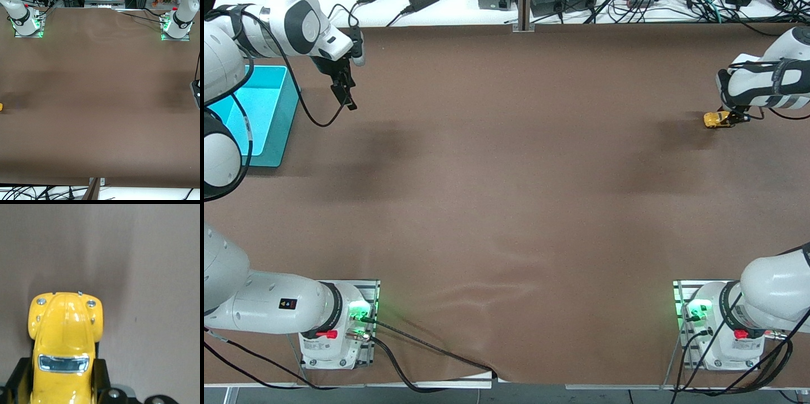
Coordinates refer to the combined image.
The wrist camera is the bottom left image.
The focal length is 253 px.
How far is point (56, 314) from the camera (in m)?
0.144
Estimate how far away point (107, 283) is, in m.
0.171
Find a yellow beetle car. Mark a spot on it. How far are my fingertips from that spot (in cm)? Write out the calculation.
Where the fingertips would meet: pixel (63, 372), depth ≈ 16.4 cm
Yellow beetle car: pixel (64, 371), depth ≈ 13.9 cm
Forward = object depth - fingertip depth = 13.9 - 16.4 = -2.5 cm
Right of the fingertips ≈ 0.2 cm
Down from the fingertips ≈ -1.0 cm
Total distance = √(forward² + right² + down²) = √((-2.5)² + 0.2² + (-1.0)²) = 2.7 cm
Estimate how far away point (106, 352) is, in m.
0.177
